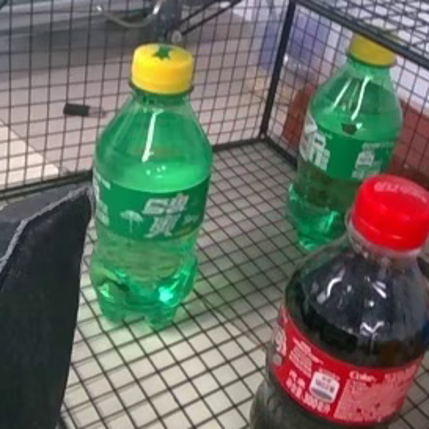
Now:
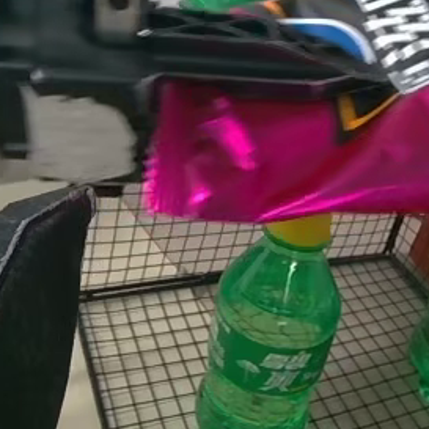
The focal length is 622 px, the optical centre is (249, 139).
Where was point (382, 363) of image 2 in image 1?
[264, 225]
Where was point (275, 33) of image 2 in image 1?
moved
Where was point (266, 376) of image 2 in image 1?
[149, 222]
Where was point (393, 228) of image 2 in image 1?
[265, 112]
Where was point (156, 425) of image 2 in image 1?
hidden
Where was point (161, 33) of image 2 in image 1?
moved
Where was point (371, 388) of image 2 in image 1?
[256, 246]
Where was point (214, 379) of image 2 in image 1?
[102, 236]
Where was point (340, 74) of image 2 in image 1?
moved
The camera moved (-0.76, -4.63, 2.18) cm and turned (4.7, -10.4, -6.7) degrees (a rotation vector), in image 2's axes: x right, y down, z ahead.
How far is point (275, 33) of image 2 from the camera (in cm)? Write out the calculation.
In image 1: it moved, so can't triangulate
Depth by eye ~ 16.9 cm
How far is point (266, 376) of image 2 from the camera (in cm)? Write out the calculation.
In image 1: (149, 222)
Lens distortion: small
Without the rotation = (149, 222) rotated by (-4.7, 10.4, 6.7) degrees = (250, 267)
Shift in y = 267 - 376 = -109 px
Pixels from centre = 267 - 139 = 128 px
Depth = (focal length * move down - pixels from centre * move ahead) / shift = (622 * (-4.63) - 128 * 2.18) / (-109) = (-2879.86 - 279.04) / (-109) = -3158.9 / (-109) = 29.0 cm
